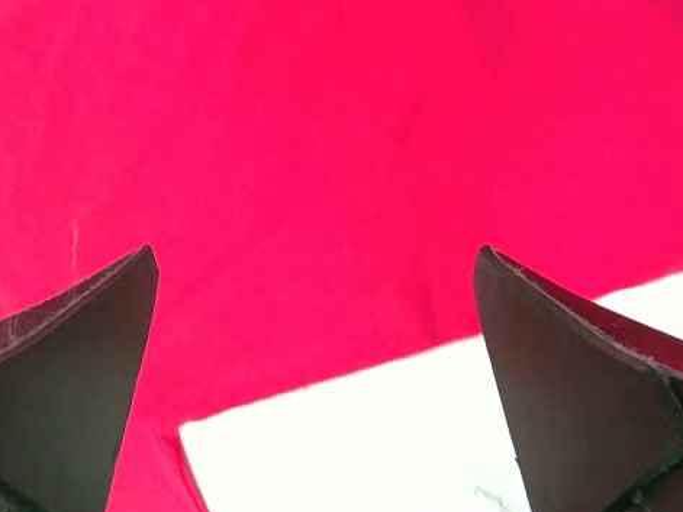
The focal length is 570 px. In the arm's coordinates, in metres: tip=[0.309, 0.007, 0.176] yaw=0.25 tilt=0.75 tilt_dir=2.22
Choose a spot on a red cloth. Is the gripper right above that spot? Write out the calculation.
Red cloth: pixel (315, 67)
Spot straight below the gripper: (420, 170)
Gap right in the picture ≈ -0.057 m
Gap up in the picture ≈ 0.054 m
Picture right, in the arm's axes = (cos(yaw), sin(yaw)) = (cos(0.25), sin(0.25)) = (0.969, 0.247)
Picture up, in the arm's axes = (-sin(yaw), cos(yaw)) = (-0.247, 0.969)
Move = gap right × picture right + gap up × picture up = -0.057 × (0.969, 0.247) + 0.054 × (-0.247, 0.969) = (-0.069, 0.038) m
New position = tip + move = (0.309, 0.007) + (-0.069, 0.038) = (0.240, 0.045) m
Length of the move = √((-0.069)² + 0.038²) = 0.079 m
Lined up (within 0.02 m)? 0.079 ≥ 0.02, so no
